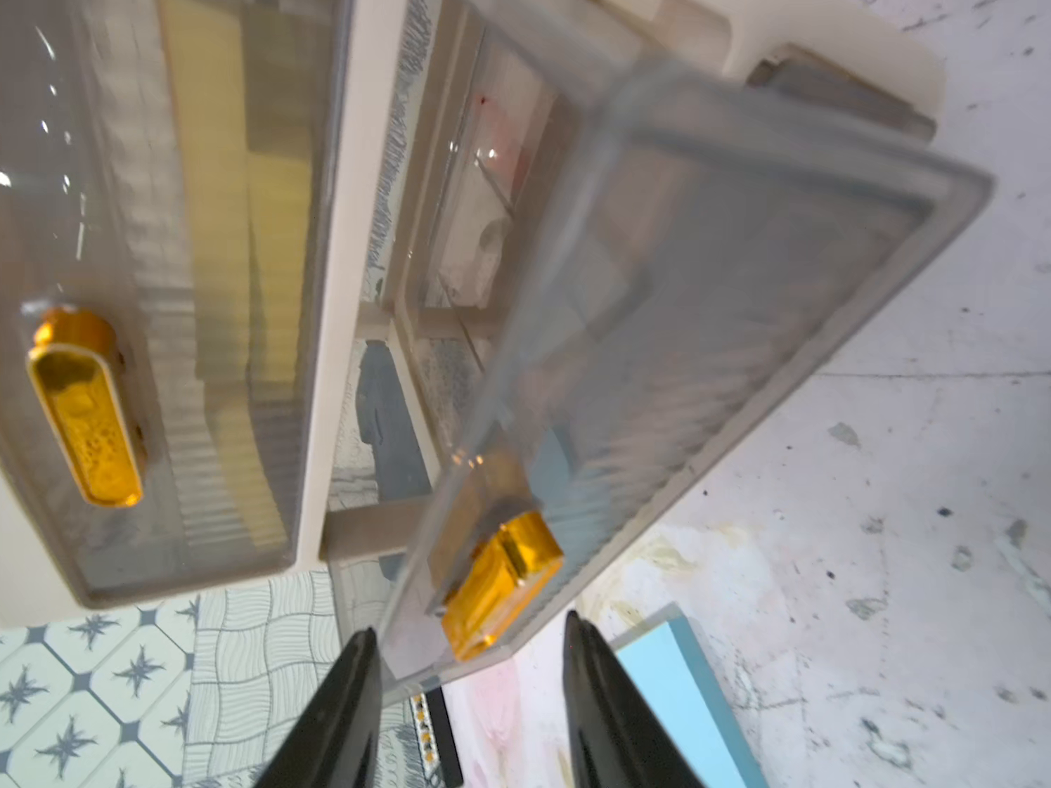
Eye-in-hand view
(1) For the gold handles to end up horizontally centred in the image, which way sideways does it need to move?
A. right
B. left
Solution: A.
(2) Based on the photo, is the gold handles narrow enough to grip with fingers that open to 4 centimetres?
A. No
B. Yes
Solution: B.
